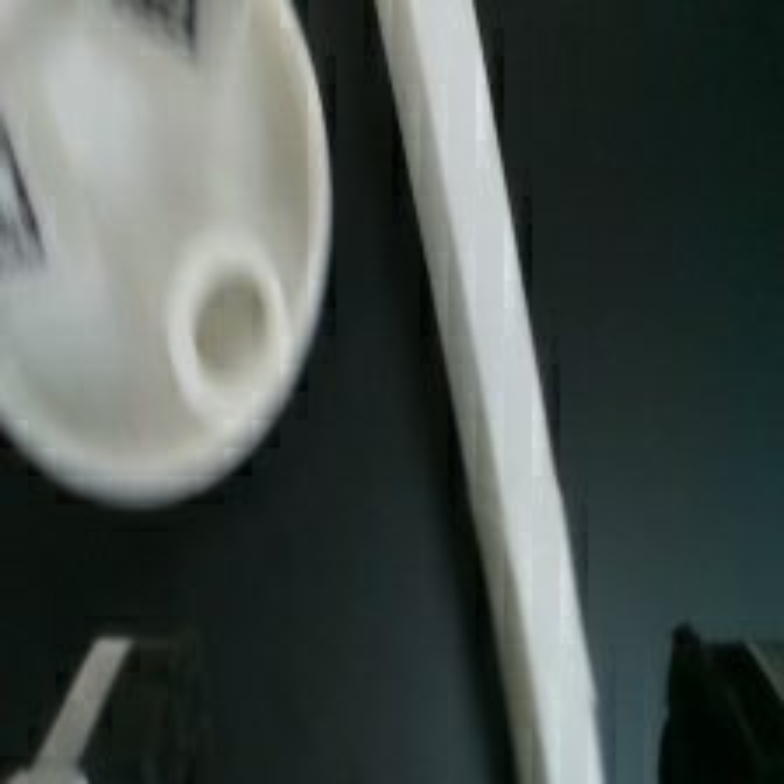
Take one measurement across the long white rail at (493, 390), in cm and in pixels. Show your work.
Physical size ≈ 3.0 cm
Edge pixels: (454, 398), (537, 383)
Size in pixels = sqrt((537 - 454)^2 + (398 - 383)^2) = 84 px
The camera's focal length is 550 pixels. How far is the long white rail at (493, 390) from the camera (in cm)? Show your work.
Depth = focal length * physical size / size in pixels = 550 * 3.0 / 84 = 19.6 cm
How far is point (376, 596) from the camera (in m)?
0.207
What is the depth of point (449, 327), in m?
0.197
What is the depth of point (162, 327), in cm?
17.2
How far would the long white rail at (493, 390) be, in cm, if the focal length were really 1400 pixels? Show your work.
Depth = focal length * physical size / size in pixels = 1400 * 3.0 / 84 = 50.0 cm
